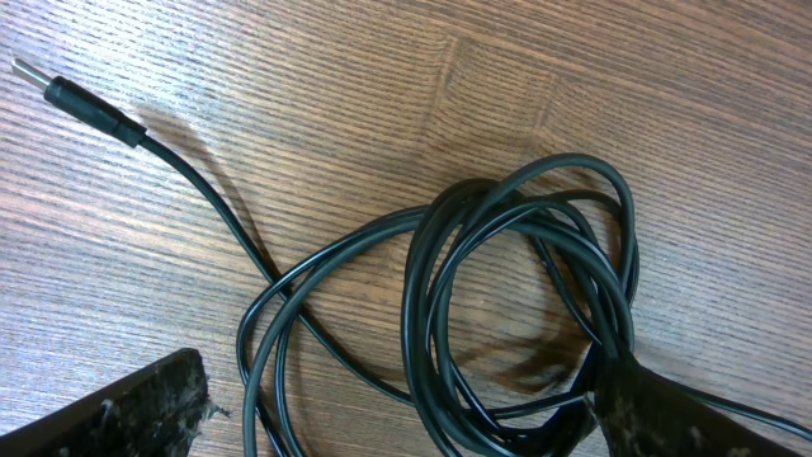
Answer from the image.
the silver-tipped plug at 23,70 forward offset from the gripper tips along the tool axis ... 2.1 inches
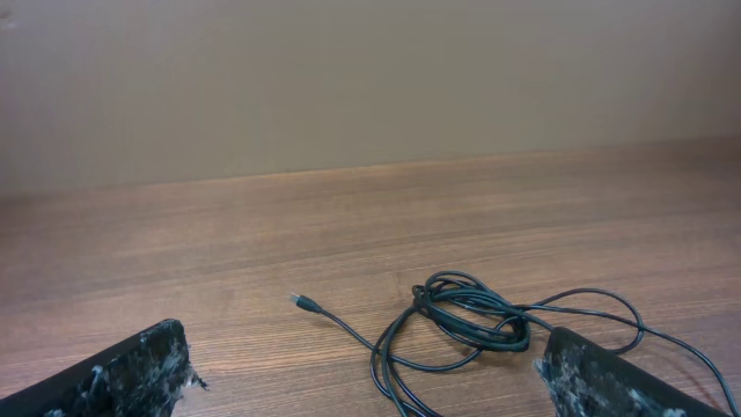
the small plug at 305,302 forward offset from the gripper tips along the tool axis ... 7.7 inches
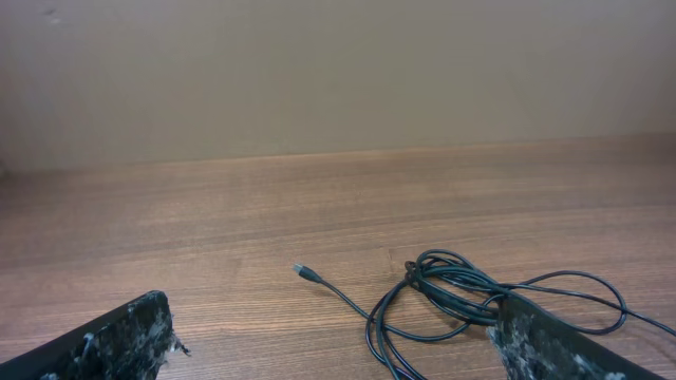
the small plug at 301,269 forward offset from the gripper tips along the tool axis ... 7.6 inches
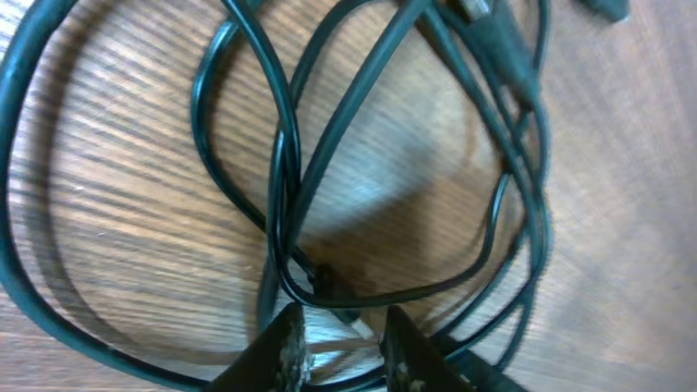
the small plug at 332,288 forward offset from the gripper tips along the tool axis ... 0.8 inches
